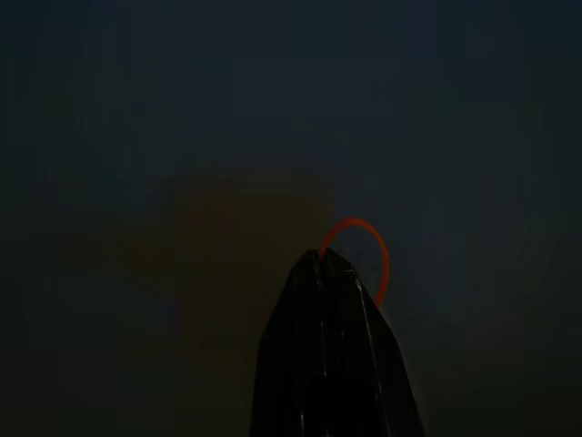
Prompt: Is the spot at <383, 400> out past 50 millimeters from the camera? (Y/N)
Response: Y.

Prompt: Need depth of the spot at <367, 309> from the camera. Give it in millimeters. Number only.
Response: 79

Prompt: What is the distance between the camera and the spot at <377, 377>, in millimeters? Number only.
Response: 65

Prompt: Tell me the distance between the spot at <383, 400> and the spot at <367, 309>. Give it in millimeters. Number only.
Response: 20

